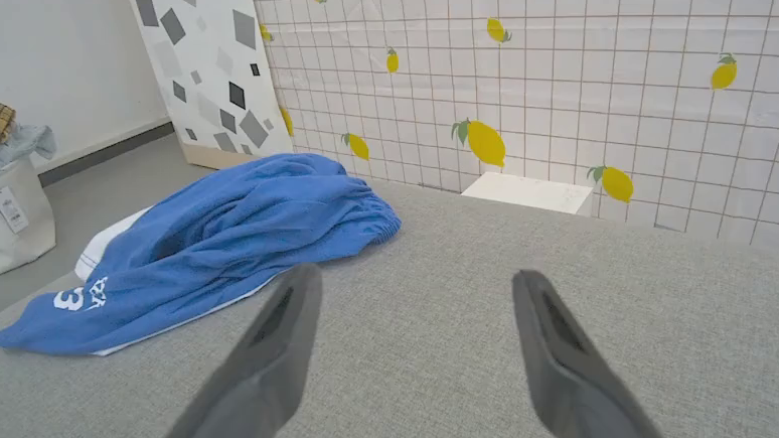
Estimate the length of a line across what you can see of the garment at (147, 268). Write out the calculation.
Physical size ~ 27.7 cm
Edge pixels: (17, 321), (363, 182)
Size in the image = sqrt((363 - 17)**2 + (321 - 182)**2) = 373 px
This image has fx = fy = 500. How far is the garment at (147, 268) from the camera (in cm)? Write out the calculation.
Distance = focal length * physical size / size in the image = 500 * 27.7 / 373 = 37.1 cm
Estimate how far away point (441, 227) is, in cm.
42.0
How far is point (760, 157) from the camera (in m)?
0.728
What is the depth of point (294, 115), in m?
1.260
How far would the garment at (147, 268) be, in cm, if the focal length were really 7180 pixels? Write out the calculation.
Distance = focal length * physical size / size in the image = 7180 * 27.7 / 373 = 533.2 cm
